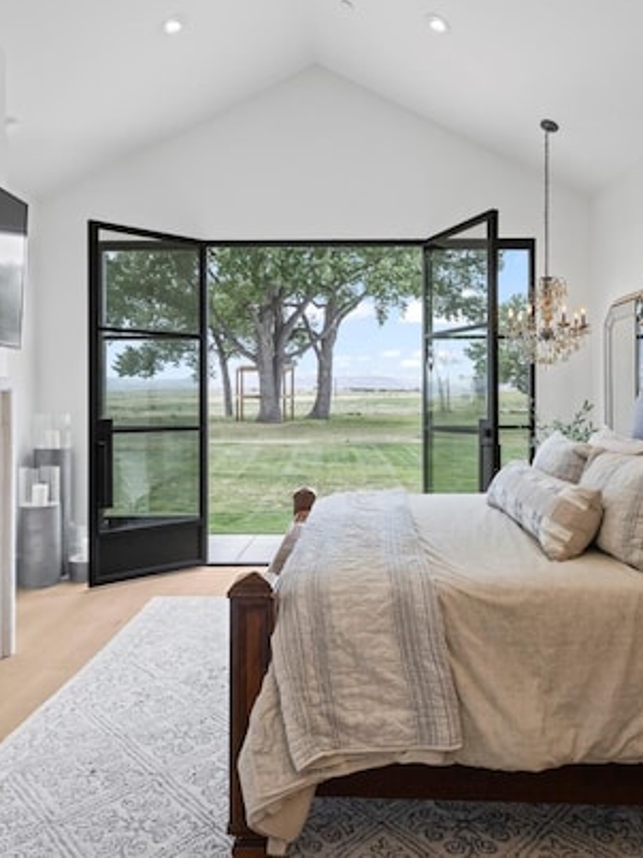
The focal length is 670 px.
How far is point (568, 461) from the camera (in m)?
2.700
